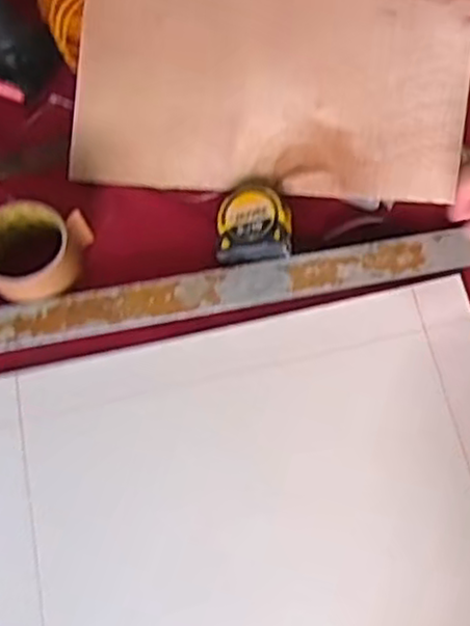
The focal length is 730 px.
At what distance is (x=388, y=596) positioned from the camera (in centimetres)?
57.4

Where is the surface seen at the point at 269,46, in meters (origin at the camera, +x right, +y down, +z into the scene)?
(0.035, -0.244, 0.707)

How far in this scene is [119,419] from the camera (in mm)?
662

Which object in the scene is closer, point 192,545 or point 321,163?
point 192,545

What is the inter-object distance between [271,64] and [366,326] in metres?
0.259

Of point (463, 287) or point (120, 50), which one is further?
point (120, 50)

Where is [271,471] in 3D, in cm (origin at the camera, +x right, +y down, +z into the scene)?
(3.4, 14.4, 64.1)

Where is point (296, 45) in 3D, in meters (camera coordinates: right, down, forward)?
(0.059, -0.243, 0.700)

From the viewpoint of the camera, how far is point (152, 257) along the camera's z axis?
2.367ft

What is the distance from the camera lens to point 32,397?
0.666 m

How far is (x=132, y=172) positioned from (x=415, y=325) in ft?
1.023

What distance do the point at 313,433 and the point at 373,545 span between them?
0.112 metres

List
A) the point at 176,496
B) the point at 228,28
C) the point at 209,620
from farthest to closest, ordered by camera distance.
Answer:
the point at 228,28 → the point at 176,496 → the point at 209,620

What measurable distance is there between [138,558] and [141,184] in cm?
35.7

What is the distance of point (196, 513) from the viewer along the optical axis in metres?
0.631

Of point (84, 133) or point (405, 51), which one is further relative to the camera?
point (84, 133)

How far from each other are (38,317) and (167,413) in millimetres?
149

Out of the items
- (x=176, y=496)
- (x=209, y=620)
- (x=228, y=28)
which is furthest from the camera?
(x=228, y=28)

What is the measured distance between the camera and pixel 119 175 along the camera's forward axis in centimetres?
74.5

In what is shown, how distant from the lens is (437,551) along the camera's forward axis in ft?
1.906

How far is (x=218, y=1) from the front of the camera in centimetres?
72.4

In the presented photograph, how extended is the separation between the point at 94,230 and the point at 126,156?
0.259 feet

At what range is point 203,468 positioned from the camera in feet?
2.123
